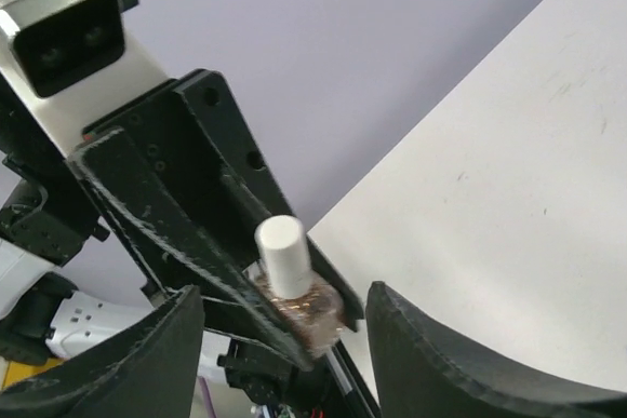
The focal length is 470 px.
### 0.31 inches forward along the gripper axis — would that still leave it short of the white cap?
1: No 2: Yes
2

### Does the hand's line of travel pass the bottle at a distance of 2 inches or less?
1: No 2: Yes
2

